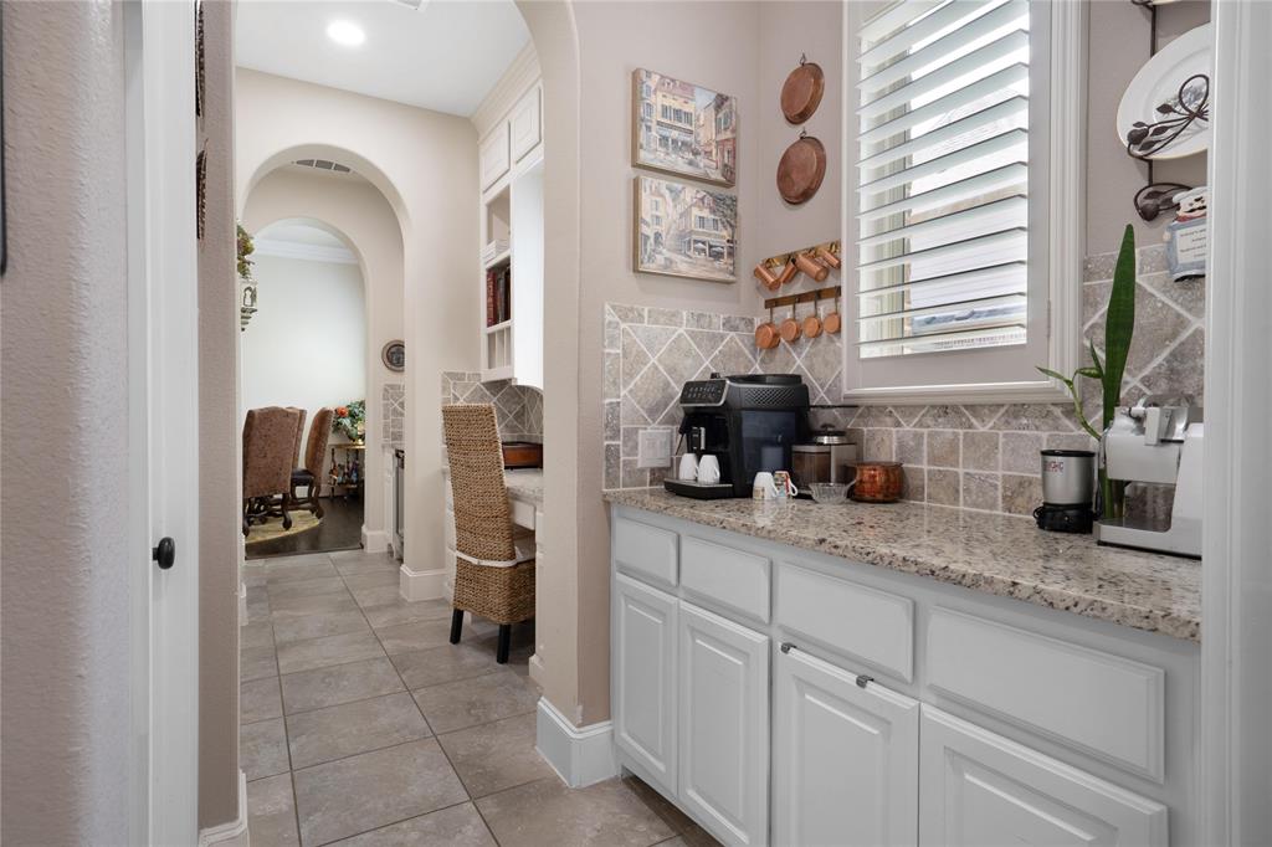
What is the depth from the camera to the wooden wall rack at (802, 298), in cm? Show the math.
Opposite edges: (764, 305), (841, 290)
Real size across the view ≈ 26.3 cm
Apparent size = √((841 − 764)² + (305 − 290)²) = 78 px
Focal length ≈ 670 px
Depth = focal length × real size ÷ apparent size = 670 × 26.3 ÷ 78 = 225.9 cm
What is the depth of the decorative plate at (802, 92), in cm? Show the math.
Opposite edges: (814, 62), (788, 123)
Real size across the view ≈ 21.8 cm
Apparent size = √((814 − 788)² + (123 − 62)²) = 66 px
Depth = focal length × real size ÷ apparent size = 670 × 21.8 ÷ 66 = 221.3 cm
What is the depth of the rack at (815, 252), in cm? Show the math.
Opposite edges: (759, 263), (841, 263)
Real size across the view ≈ 27.3 cm
Apparent size = 841 − 759 = 82 px
Depth = focal length × real size ÷ apparent size = 670 × 27.3 ÷ 82 = 223.1 cm
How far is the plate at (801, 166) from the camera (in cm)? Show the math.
Opposite edges: (812, 136), (792, 206)
Real size across the view ≈ 24.1 cm
Apparent size = √((812 − 792)² + (206 − 136)²) = 73 px
Depth = focal length × real size ÷ apparent size = 670 × 24.1 ÷ 73 = 221.2 cm
